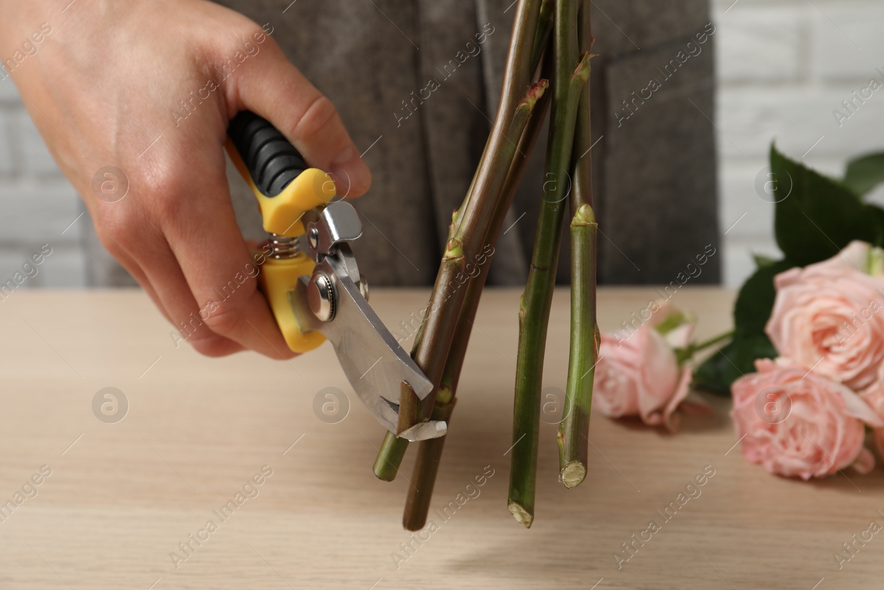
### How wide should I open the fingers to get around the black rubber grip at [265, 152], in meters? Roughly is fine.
0.02 m

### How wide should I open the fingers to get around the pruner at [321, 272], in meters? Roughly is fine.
0.05 m

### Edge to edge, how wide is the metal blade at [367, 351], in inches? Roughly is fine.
1 in

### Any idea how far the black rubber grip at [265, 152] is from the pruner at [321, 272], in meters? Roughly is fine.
0.07 m

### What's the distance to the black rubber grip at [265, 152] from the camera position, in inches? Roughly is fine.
21 in

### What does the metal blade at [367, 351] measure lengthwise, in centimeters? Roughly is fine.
9 cm

